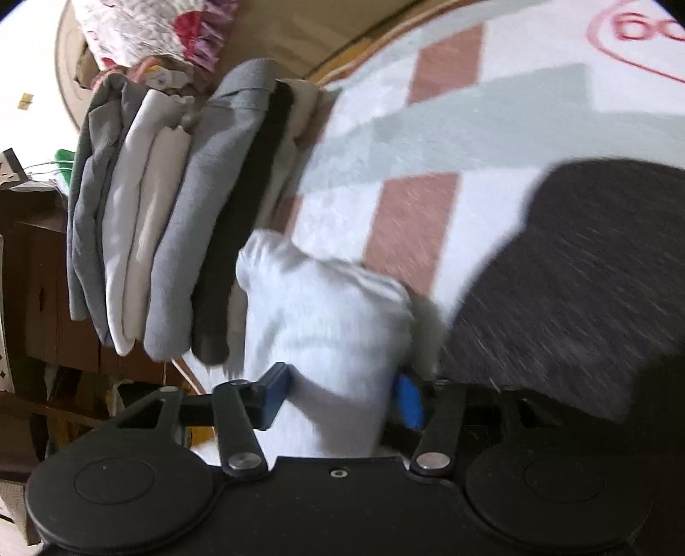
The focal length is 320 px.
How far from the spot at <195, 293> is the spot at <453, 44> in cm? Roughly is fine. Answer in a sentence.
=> The distance of the spot at <453, 44> from the spot at <195, 293> is about 35 centimetres.
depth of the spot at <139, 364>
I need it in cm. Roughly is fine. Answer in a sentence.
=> The image puts the spot at <139, 364> at a depth of 71 centimetres.
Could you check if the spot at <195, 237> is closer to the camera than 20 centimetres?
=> no
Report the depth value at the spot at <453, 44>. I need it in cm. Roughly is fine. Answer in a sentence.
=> The spot at <453, 44> has a depth from the camera of 17 centimetres.
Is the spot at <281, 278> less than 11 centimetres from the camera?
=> no
